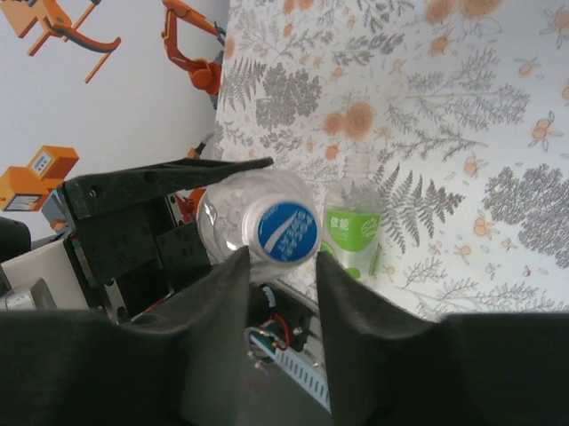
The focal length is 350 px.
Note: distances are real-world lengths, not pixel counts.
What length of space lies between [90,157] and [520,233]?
670mm

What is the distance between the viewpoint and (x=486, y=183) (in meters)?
0.325

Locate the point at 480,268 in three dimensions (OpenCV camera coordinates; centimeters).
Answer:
(18.4, 5.4, 32.9)

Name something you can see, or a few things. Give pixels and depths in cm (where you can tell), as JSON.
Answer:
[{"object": "blue-topped cap", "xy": [282, 232], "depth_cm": 15.2}, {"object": "clear bottle", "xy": [220, 209]}]

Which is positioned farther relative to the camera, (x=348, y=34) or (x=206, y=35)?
(x=206, y=35)

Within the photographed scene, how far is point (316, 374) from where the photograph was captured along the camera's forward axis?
0.495 m

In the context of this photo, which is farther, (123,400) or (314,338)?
(314,338)

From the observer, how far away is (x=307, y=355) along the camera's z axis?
0.509 m

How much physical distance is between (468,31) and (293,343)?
44.7 centimetres

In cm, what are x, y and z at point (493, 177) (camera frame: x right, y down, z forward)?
(19.2, -3.2, 32.1)

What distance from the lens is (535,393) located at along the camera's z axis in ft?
0.099

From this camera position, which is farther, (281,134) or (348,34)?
(281,134)

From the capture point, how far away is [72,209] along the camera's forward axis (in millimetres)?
188

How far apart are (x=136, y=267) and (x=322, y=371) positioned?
357mm

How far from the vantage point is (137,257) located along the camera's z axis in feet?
0.721

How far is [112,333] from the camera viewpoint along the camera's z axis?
4.1 cm

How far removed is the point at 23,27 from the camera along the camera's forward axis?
0.538 metres

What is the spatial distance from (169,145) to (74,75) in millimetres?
205
